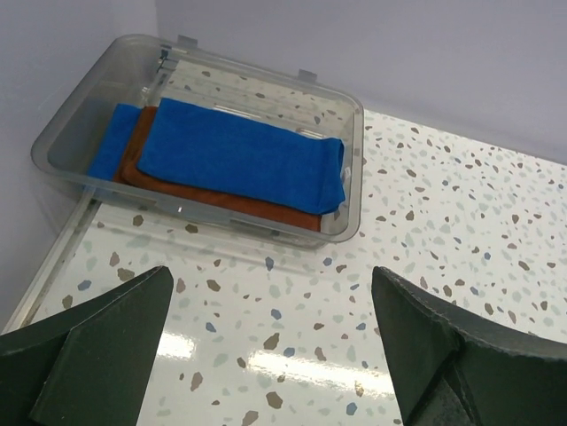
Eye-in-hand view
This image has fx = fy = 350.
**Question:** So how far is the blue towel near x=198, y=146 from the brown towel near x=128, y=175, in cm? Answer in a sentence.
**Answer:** A string stretched from the blue towel near x=198, y=146 to the brown towel near x=128, y=175 would measure 10.3 centimetres.

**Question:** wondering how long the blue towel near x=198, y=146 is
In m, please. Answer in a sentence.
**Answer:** At full length, the blue towel near x=198, y=146 measures close to 0.285 metres.

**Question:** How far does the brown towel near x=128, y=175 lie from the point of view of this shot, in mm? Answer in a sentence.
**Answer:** Seen from the camera, the brown towel near x=128, y=175 lies at a depth of 462 millimetres.

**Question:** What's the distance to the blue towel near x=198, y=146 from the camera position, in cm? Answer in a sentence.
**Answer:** Measured from the camera, the blue towel near x=198, y=146 is 50.4 centimetres away.

